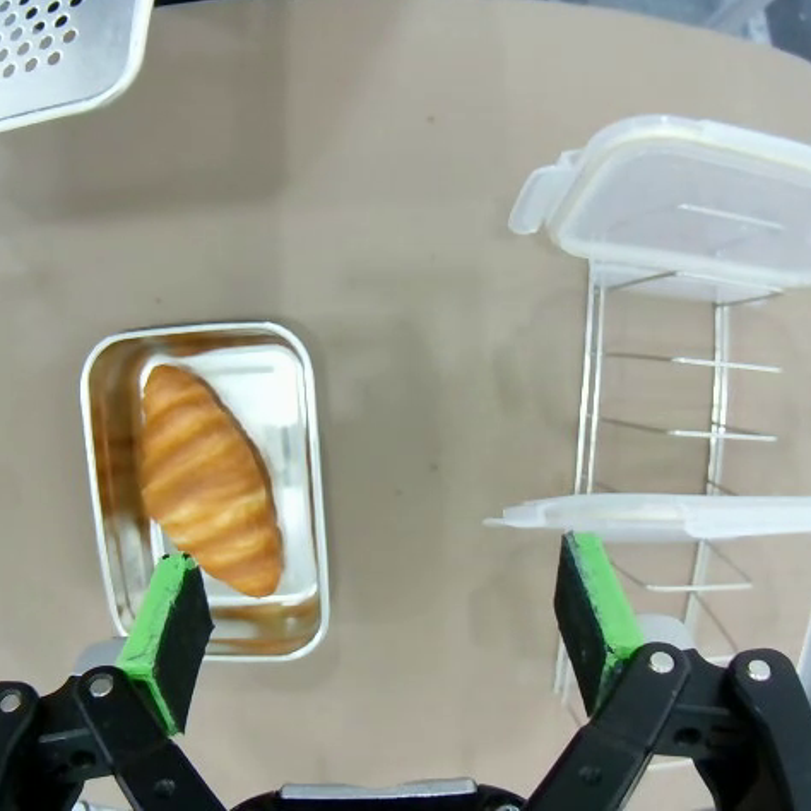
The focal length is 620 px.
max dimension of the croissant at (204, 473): 12.4 centimetres
